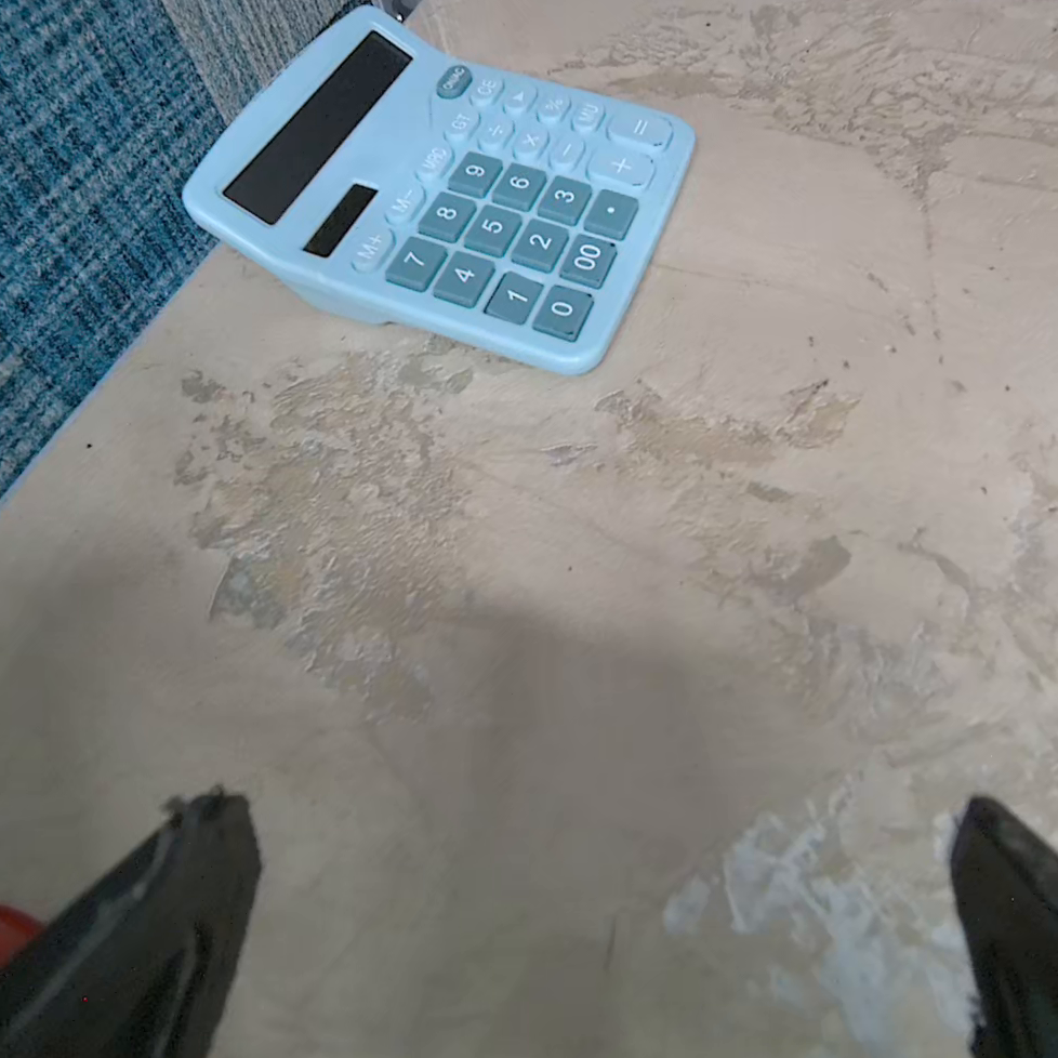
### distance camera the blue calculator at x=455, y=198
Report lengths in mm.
254

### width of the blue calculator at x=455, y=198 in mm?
151

